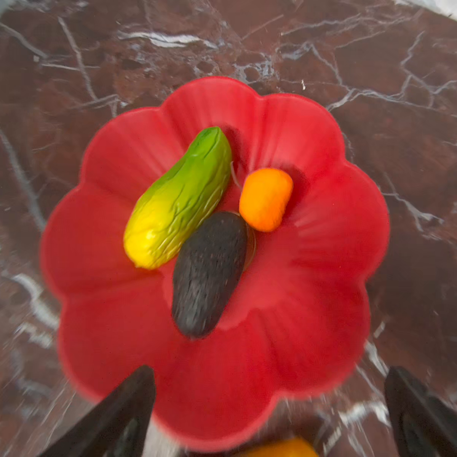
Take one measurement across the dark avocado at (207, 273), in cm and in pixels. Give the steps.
True size ≈ 4.8 cm
Edge pixels: (176, 260), (236, 285)
Size in the image = √((236 − 176)² + (285 − 260)²) = 65 px
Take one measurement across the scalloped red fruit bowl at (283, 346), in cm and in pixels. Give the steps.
True size ≈ 24.2 cm
Edge pixels: (75, 188), (368, 332)
Size in the image = √((368 − 75)² + (332 − 188)²) = 326 px
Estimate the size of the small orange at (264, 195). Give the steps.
True size ≈ 4.8 cm
Edge pixels: (254, 228), (274, 168)
Size in the image = √((274 − 254)² + (228 − 168)²) = 63 px
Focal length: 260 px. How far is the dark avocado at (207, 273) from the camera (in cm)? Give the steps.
Distance = focal length × true size ÷ size in the image = 260 × 4.8 ÷ 65 = 19.2 cm
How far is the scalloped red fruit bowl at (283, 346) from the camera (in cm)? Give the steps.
Distance = focal length × true size ÷ size in the image = 260 × 24.2 ÷ 326 = 19.3 cm
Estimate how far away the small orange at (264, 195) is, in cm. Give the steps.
Distance = focal length × true size ÷ size in the image = 260 × 4.8 ÷ 63 = 19.8 cm
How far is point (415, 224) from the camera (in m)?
0.23
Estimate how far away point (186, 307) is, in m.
0.19
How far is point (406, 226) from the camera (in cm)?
23.4
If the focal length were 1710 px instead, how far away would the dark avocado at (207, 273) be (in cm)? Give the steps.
Distance = focal length × true size ÷ size in the image = 1710 × 4.8 ÷ 65 = 126.3 cm
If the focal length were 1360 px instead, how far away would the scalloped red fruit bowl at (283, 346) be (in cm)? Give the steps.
Distance = focal length × true size ÷ size in the image = 1360 × 24.2 ÷ 326 = 101.0 cm
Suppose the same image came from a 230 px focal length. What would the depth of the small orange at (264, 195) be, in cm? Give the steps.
Distance = focal length × true size ÷ size in the image = 230 × 4.8 ÷ 63 = 17.5 cm
